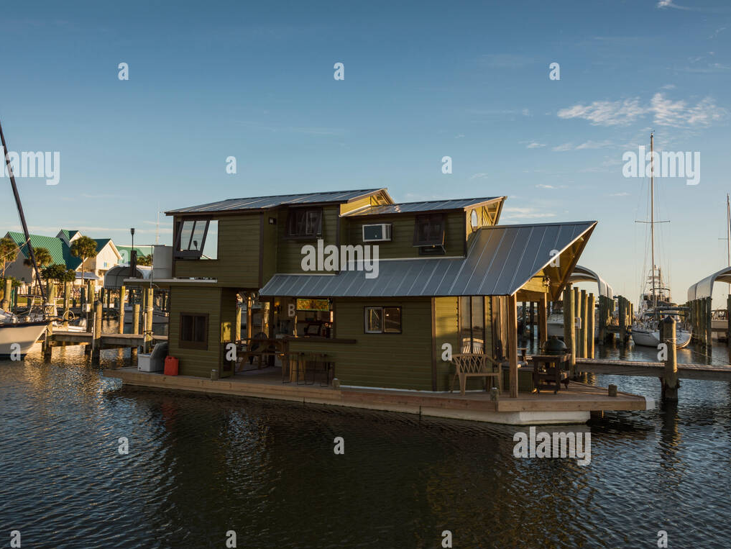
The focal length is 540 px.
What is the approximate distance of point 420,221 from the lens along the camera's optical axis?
2052 cm

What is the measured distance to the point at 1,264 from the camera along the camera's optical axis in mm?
74422

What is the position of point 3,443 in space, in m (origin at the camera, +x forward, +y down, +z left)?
(14.60, 4.78, 10.26)

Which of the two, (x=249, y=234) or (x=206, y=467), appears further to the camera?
(x=249, y=234)

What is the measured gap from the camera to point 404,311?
19.2 metres

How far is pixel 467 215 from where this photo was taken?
66.1 feet

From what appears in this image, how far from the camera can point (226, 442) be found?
1512 centimetres

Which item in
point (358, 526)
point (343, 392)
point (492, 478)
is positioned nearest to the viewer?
point (358, 526)

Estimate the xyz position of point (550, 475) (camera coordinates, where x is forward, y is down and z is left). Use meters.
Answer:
(12.90, 4.81, -4.41)

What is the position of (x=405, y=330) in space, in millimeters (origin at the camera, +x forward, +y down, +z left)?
(19205, 2005, -1393)

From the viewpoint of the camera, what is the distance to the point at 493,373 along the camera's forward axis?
17.7 meters

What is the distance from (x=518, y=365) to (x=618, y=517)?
27.7 feet

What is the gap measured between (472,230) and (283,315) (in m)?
10.5

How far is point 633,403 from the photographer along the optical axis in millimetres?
17317

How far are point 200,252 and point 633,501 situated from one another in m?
17.5

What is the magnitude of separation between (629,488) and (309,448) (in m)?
7.87

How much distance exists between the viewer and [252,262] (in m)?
21.3

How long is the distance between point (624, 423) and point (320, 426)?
418 inches

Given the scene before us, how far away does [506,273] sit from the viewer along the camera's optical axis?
1816 cm

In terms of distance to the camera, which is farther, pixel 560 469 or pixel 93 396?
pixel 93 396

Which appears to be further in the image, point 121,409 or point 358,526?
point 121,409

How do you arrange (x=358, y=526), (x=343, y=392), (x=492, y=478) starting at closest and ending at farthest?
(x=358, y=526) < (x=492, y=478) < (x=343, y=392)

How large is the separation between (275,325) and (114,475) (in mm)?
14914
